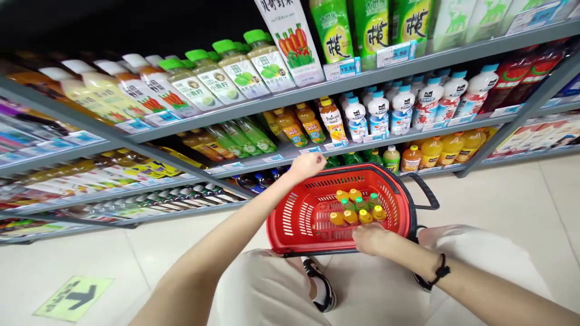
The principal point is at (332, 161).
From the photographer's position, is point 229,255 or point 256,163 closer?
point 229,255

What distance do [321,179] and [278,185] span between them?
340 millimetres

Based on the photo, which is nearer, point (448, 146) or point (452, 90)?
point (452, 90)

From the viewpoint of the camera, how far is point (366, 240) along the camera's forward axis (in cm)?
27.8

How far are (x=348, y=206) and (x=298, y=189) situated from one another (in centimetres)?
25.2

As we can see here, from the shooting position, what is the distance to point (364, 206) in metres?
0.636

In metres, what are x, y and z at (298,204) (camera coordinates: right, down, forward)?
(-0.163, 0.272, 0.689)

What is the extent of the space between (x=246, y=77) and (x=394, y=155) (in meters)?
0.613

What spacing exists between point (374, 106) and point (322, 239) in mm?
795

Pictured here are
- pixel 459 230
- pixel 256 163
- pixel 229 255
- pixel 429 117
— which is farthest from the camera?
pixel 256 163

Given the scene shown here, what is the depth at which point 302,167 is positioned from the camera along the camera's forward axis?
369 mm

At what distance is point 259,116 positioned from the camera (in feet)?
2.187

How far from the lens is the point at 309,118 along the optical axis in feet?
1.620

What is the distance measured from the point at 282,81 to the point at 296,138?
0.260 meters

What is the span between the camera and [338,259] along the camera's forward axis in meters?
0.685

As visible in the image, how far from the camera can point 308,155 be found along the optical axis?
399 millimetres

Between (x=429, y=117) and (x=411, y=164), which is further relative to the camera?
(x=411, y=164)

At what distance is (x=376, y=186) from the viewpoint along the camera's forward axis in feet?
2.147

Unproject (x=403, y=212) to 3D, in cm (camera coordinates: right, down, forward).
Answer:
(21.7, 20.7, 43.9)

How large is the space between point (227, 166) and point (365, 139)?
0.550m

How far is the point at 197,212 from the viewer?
96.1cm

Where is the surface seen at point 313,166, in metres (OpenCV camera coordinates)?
(-0.050, 0.017, 0.381)

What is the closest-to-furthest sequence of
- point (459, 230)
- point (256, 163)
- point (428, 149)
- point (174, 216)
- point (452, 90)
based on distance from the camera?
point (459, 230) → point (452, 90) → point (256, 163) → point (428, 149) → point (174, 216)
